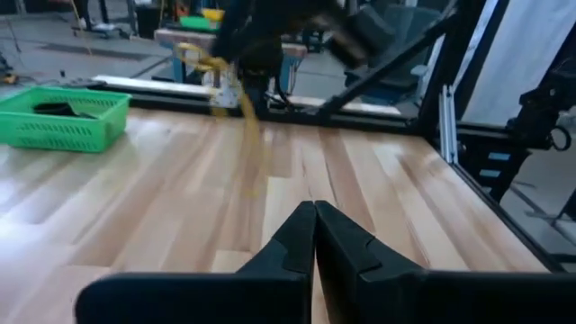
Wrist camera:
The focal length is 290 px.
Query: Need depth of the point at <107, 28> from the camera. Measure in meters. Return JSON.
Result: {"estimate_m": 4.764}
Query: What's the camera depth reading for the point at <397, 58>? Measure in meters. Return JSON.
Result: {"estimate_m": 0.537}
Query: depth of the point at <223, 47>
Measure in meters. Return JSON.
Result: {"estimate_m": 0.194}
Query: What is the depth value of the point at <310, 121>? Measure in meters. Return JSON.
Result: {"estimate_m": 0.596}
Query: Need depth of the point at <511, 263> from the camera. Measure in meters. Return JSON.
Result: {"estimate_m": 0.319}
